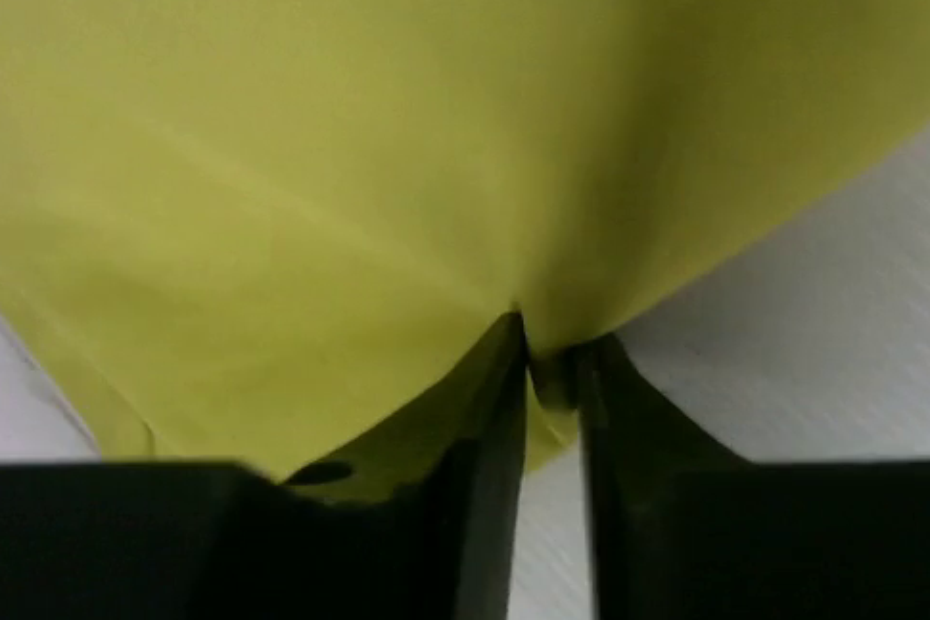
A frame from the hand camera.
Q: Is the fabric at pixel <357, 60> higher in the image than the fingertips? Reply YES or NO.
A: YES.
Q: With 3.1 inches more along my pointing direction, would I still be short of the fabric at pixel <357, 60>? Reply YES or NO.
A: NO
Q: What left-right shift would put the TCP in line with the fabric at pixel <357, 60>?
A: The off-center distance of the fabric at pixel <357, 60> from the gripper centerline is 0.039 metres to the left.
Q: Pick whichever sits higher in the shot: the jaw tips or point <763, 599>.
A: The jaw tips are higher in the shot.
